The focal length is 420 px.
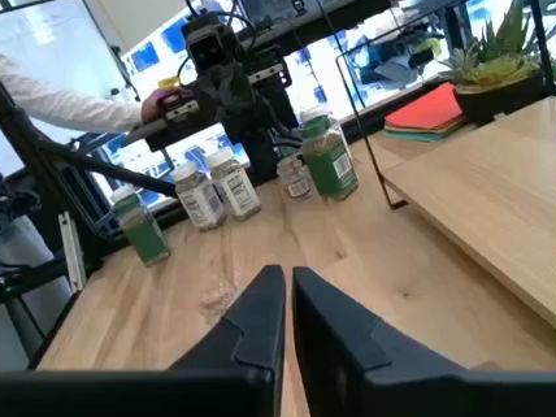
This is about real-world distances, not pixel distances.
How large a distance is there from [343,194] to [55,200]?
0.500 metres

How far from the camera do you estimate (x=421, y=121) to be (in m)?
0.646

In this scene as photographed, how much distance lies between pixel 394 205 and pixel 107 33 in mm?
2870

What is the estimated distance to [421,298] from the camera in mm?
346

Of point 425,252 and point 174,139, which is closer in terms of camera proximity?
point 425,252

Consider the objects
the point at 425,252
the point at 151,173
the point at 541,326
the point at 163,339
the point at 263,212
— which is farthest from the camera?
the point at 151,173

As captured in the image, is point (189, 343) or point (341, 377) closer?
point (341, 377)

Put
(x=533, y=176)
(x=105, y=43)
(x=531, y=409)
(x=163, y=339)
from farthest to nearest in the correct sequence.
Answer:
(x=105, y=43) → (x=163, y=339) → (x=533, y=176) → (x=531, y=409)

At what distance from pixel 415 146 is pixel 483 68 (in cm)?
13.0

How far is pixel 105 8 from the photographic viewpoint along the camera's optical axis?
271.3 cm

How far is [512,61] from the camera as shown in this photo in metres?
0.530

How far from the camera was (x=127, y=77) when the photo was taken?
2.861 m

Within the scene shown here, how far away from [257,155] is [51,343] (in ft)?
1.423

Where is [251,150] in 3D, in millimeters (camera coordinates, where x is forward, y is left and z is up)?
(738, 48, 102)

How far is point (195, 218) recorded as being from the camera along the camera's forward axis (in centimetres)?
65.9

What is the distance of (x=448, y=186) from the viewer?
0.396m

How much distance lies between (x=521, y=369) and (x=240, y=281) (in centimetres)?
29.7

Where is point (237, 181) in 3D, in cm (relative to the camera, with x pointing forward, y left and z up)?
(62.7, 6.2, 4.1)

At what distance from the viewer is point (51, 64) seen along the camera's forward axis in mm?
2434

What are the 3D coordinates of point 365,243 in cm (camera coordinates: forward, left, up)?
(44.9, -9.1, -3.7)

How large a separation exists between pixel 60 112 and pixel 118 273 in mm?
317

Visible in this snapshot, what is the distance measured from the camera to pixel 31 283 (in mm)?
786

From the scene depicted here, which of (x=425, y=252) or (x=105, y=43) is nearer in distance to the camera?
(x=425, y=252)
